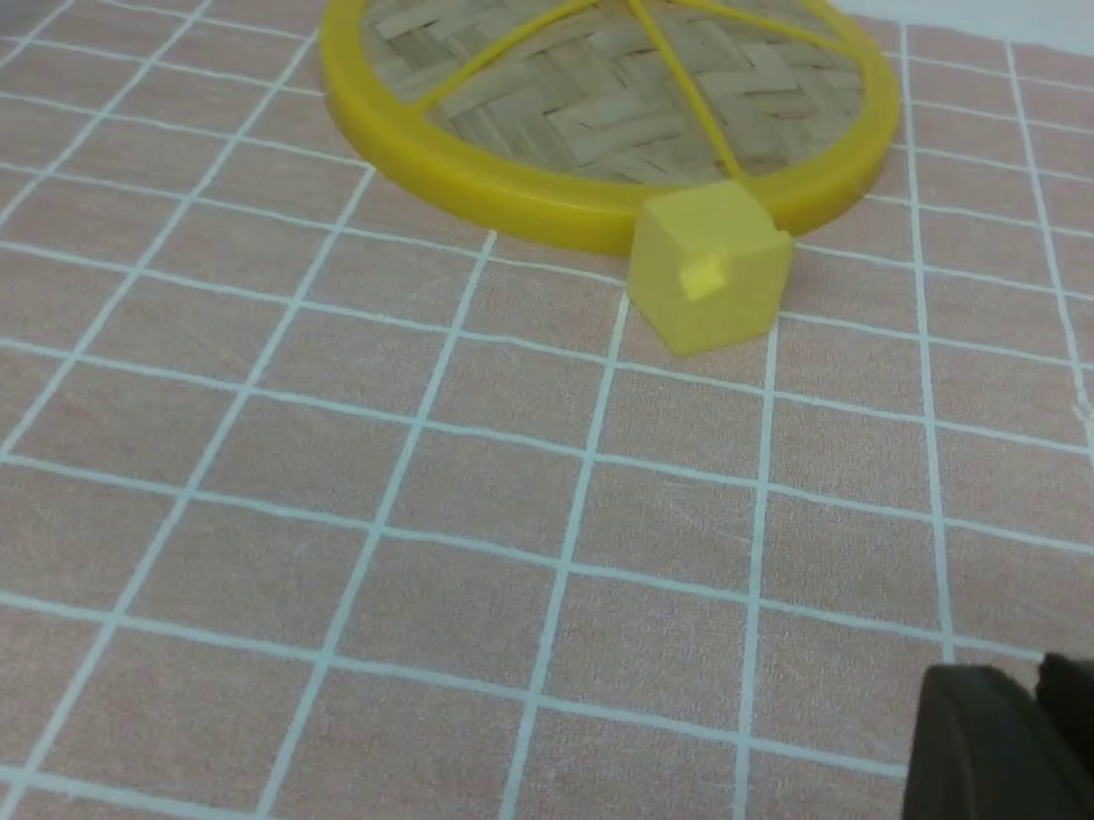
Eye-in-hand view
(1) Considering only the image's vertical axis, to reach the woven lid seen at (x=573, y=108), which way does the yellow cube seen at (x=712, y=254) need to move?
Solution: up
(2) The camera is staying still. Which way should the yellow cube seen at (x=712, y=254) move so it's centred from side to side in the photo?
Solution: left
(3) Is the width of the yellow cube seen at (x=712, y=254) smaller than 100 millimetres?
Solution: Yes
